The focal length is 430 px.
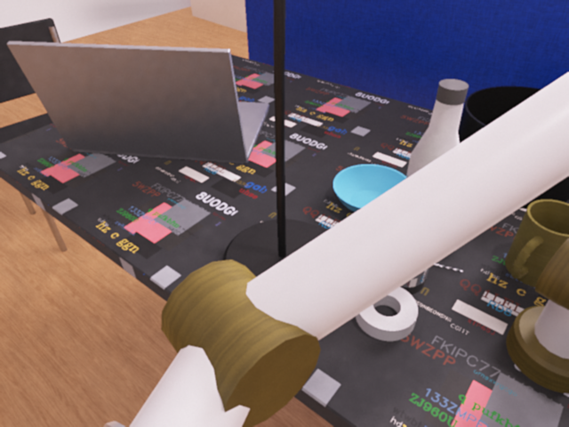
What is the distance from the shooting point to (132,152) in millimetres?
791

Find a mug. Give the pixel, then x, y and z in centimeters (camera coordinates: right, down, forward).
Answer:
(538, 239), at (29.2, 3.0, 49.4)

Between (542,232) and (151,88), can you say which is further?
(151,88)

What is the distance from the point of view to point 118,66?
0.65m

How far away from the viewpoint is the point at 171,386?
0.22 m

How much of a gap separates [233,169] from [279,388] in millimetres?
552

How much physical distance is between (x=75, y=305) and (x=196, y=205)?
1.29 metres

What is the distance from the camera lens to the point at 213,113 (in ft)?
2.26

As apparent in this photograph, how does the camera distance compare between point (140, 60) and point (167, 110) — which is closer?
point (140, 60)

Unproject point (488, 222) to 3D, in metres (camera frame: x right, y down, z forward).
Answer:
(0.116, 0.005, 0.244)

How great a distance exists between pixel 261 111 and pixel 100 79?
1.107 ft

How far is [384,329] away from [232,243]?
230 millimetres

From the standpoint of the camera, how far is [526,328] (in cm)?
45.0

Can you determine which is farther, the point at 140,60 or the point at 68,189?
the point at 68,189

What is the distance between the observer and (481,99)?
73.9cm

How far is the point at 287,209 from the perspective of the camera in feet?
2.19

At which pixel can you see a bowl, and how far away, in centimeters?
(364, 184), 70.0 centimeters

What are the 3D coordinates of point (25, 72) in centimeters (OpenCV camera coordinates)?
(-41.2, -22.4, 68.2)

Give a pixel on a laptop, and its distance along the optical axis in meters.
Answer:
(143, 100), 0.690 meters

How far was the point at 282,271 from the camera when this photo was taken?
24.5cm
